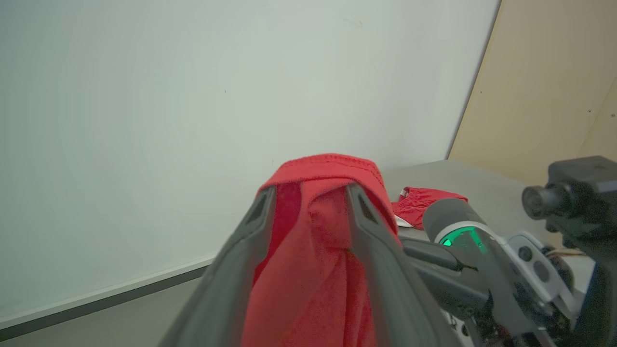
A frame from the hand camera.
Point x=383, y=163 appears at a camera distance of 1174 millimetres.
The nearer to the camera, of point x=167, y=202 and point x=421, y=109, is point x=167, y=202.
Along the optical axis, point x=434, y=180 is offset behind point x=196, y=216 by 261 millimetres.
From the lens, point x=543, y=72 is about 877 millimetres away.
From the lens, point x=273, y=23 is about 619 millimetres away.
